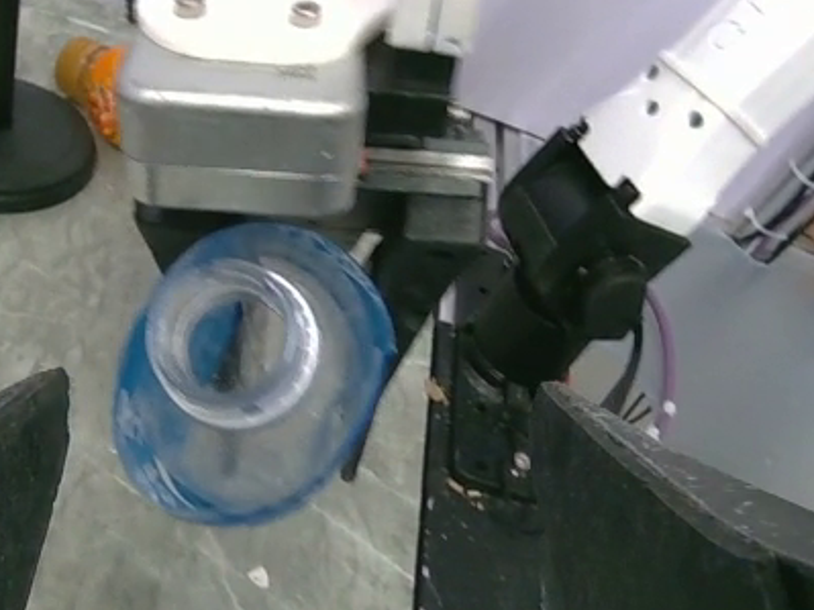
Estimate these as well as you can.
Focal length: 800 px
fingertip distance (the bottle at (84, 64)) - 425 millimeters
